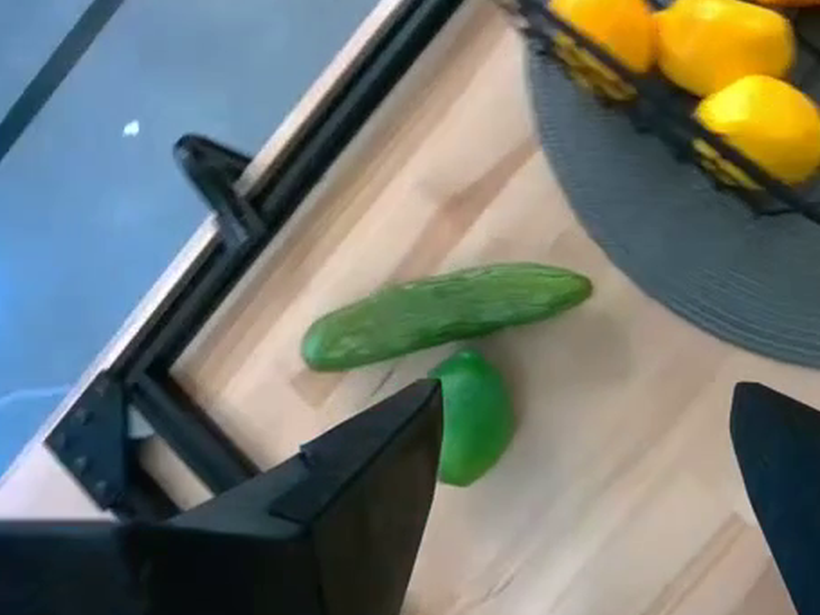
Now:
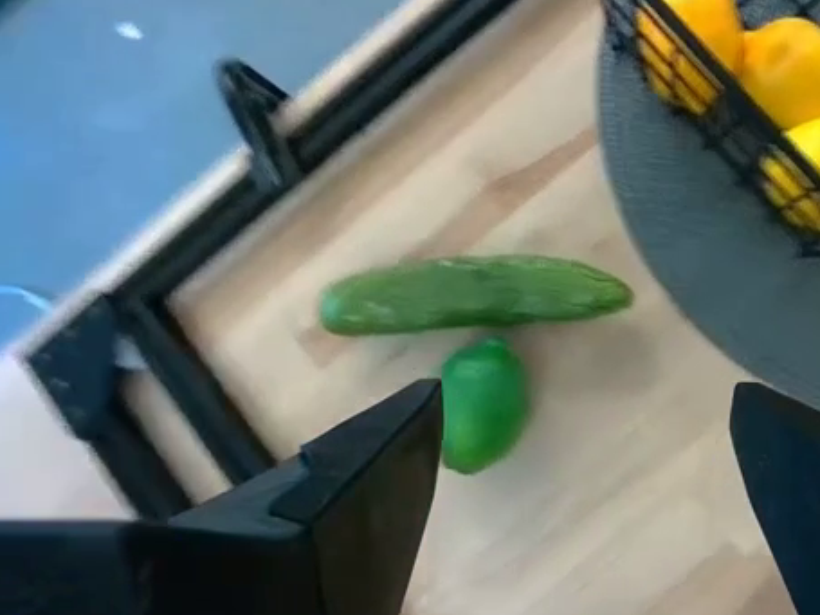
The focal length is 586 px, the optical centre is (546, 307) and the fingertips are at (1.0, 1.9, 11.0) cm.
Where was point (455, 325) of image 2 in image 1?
[429, 344]
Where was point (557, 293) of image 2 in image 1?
[518, 296]
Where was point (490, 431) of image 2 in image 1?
[476, 442]
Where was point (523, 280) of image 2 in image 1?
[483, 290]
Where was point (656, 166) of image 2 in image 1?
[598, 158]
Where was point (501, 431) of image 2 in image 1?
[488, 441]
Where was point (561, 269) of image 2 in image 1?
[515, 273]
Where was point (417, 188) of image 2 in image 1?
[377, 221]
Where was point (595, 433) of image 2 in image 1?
[583, 427]
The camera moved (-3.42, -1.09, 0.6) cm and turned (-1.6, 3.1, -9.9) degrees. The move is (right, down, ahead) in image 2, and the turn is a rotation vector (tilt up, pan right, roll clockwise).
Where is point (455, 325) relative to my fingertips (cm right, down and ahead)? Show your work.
Match in image 1: (429, 344)
Lens distortion: small
Without the rotation = (429, 344) rotated by (1.6, -3.1, 9.9) degrees = (393, 304)
Parallax in x = 393 - 455 = -62 px
Pixels from centre = 393 - 546 = -153 px
Depth = (focal length × move right - pixels from centre × move ahead) / parallax = (586 × (-3.42) - (-153) × 0.6) / (-62) = (-2004.12 - (-91.8)) / (-62) = -1912.32 / (-62) = 30.8 cm
Right of the camera = (x - centre x) × depth / focal length = (455 - 546) × 30.8 / 586 = -4.8 cm
Down from the camera = (y - centre y) × depth / focal length = (325 - 307) × 30.8 / 586 = 0.9 cm
Offset = (right, down, depth) - fingertips = (-4.8, 0.9, 30.8) - (1.0, 1.9, 11.0) = (-5.8, -1.0, 19.8) cm
Would the fingertips close on that exact spot? no
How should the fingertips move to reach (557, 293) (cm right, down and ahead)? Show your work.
Match in image 1: (518, 296)
Lens distortion: small
Without the rotation = (518, 296) rotated by (1.6, -3.1, 9.9) degrees = (490, 272)
Parallax in x = 490 - 557 = -67 px
Pixels from centre = 490 - 546 = -56 px
Depth = (focal length × move right - pixels from centre × move ahead) / parallax = (586 × (-3.42) - (-56) × 0.6) / (-67) = (-2004.12 - (-33.6)) / (-67) = -1970.52 / (-67) = 29.4 cm
Right of the camera = (x - centre x) × depth / focal length = (557 - 546) × 29.4 / 586 = 0.6 cm
Down from the camera = (y - centre y) × depth / focal length = (293 - 307) × 29.4 / 586 = -0.7 cm
Offset = (right, down, depth) - fingertips = (0.6, -0.7, 29.4) - (1.0, 1.9, 11.0) = (-0.4, -2.6, 18.4) cm
Would the fingertips close on that exact spot? no
